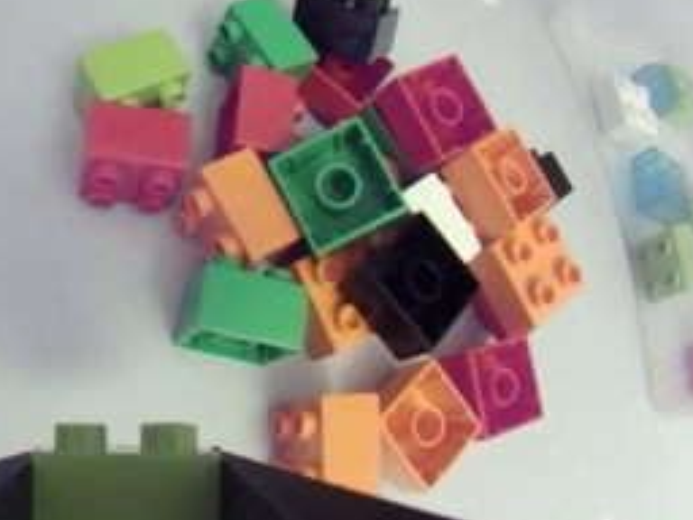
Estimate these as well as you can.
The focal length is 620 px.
distance camera the olive brick located at (128, 499)
0.087 m
distance camera point (629, 434)
0.278 m
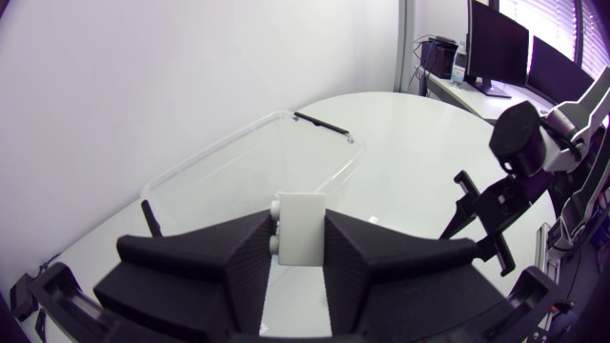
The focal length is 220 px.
distance camera point (124, 216)
0.422 m
distance camera the white duplo brick located at (300, 227)
0.091 m
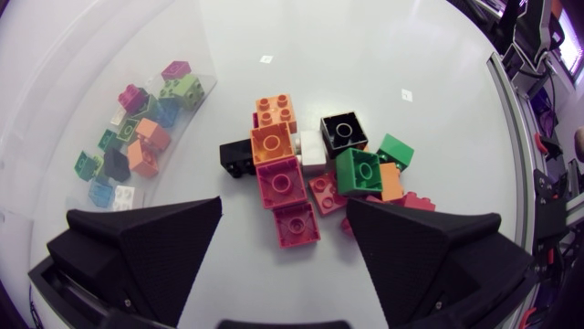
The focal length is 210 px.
distance camera point (316, 288)
0.147 m
distance camera point (247, 83)
0.252 m
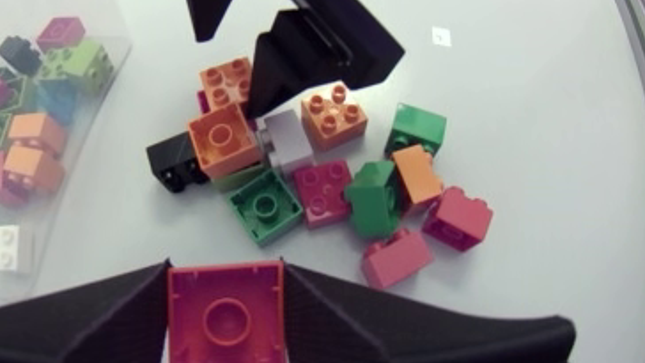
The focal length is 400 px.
distance camera the tabletop located at (525, 71)
0.287 m
distance camera point (468, 188)
0.252 m
